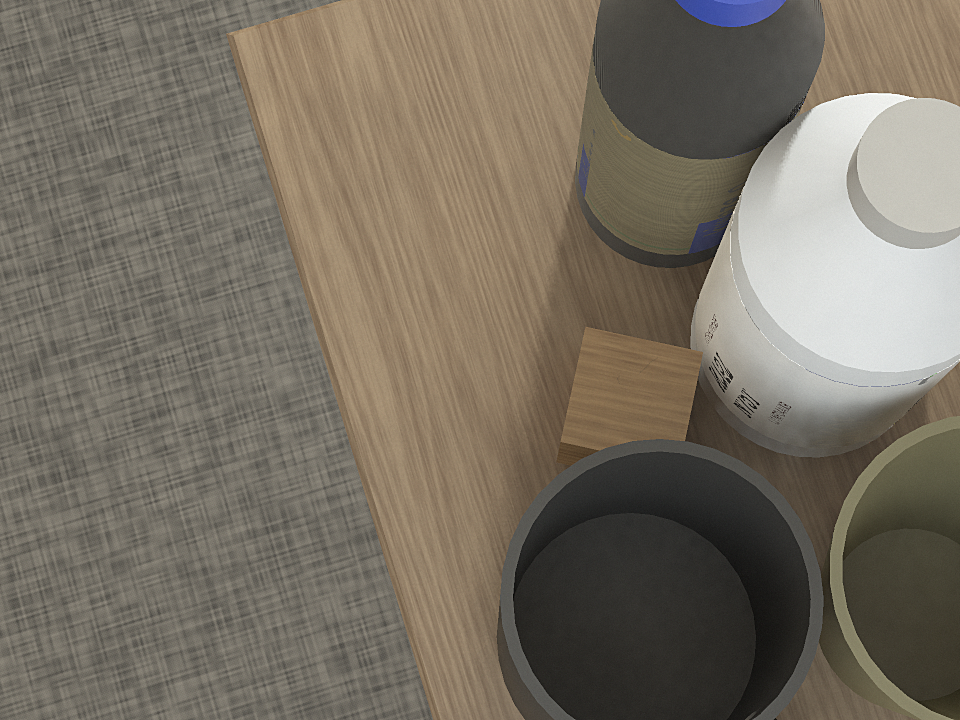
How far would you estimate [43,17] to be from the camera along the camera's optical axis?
146.4 centimetres

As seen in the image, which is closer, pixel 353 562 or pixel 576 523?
pixel 576 523

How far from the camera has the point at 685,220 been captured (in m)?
0.57

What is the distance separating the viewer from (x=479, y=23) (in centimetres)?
63.4

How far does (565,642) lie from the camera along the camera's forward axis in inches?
23.26

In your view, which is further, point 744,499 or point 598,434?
point 598,434

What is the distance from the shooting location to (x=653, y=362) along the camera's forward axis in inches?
22.77

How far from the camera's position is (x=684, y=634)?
591 mm

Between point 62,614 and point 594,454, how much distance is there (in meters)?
0.94

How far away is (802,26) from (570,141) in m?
0.15

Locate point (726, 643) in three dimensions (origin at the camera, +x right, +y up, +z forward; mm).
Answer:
(69, -79, 591)

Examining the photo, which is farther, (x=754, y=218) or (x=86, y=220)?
(x=86, y=220)

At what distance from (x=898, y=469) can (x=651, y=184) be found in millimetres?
96

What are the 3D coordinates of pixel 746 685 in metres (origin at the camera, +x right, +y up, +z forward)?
(0.074, -0.090, 0.588)

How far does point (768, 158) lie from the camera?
50.0 cm

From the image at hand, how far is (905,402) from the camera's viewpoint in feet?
1.78

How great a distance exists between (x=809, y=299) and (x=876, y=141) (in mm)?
48

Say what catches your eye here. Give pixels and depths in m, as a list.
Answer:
- cube (627, 393): 0.577 m
